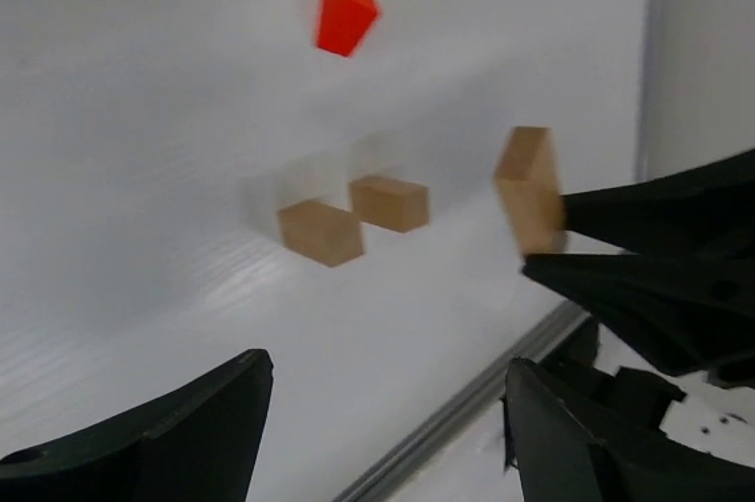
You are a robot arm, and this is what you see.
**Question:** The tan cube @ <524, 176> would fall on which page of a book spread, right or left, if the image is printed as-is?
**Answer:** right

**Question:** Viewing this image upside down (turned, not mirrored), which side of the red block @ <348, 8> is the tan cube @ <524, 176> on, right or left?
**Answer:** left

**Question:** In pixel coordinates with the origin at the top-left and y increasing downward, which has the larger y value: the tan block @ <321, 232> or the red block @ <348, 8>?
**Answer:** the tan block

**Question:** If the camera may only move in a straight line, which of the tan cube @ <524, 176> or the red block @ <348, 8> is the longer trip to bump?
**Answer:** the red block

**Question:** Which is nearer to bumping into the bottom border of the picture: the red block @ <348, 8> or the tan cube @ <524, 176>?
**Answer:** the tan cube

